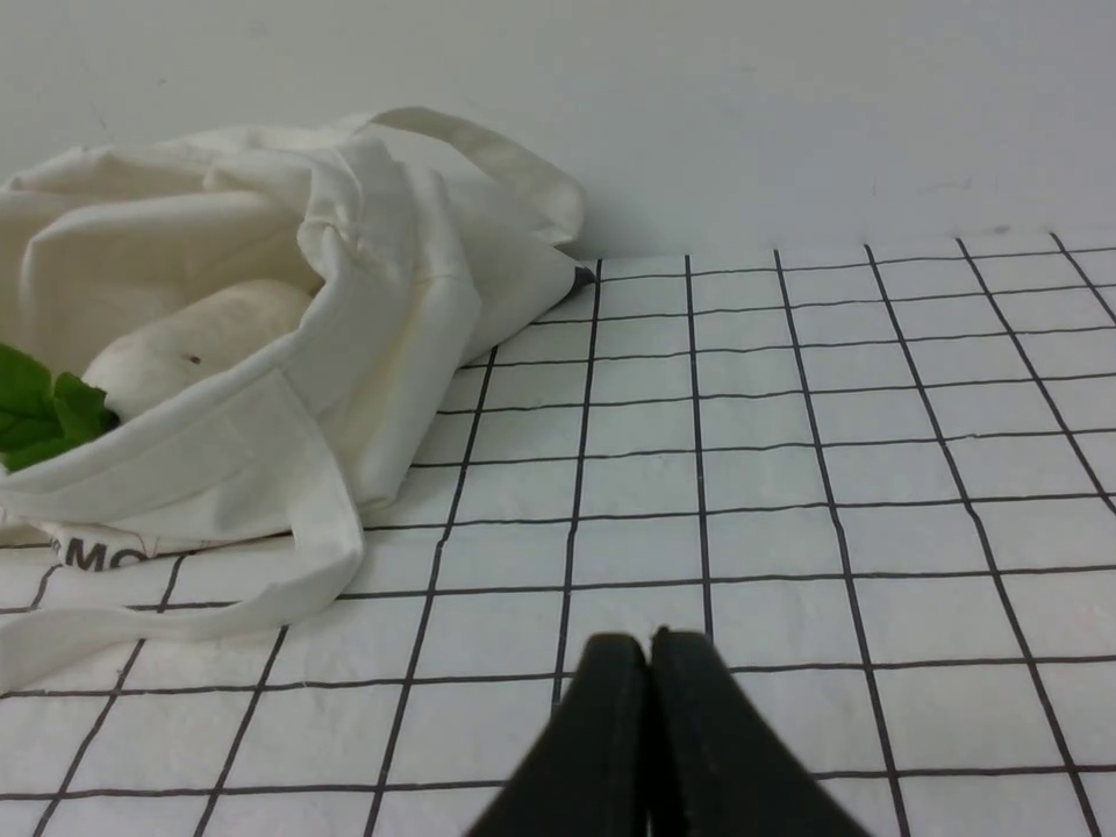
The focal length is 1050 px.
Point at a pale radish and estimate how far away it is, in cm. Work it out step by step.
Position in the image: (195, 344)
Opposite edges: (103, 390), (298, 289)
Apparent size = √((298 - 103)² + (390 - 289)²) = 220 px
Physical size ≈ 8.6 cm
Distance = focal length · physical size / apparent size = 1050 · 8.6 / 220 = 41.0 cm
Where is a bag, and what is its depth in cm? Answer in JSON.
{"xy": [65, 257], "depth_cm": 42.1}
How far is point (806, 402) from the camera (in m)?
0.459
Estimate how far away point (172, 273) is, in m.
0.440
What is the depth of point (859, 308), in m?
0.523
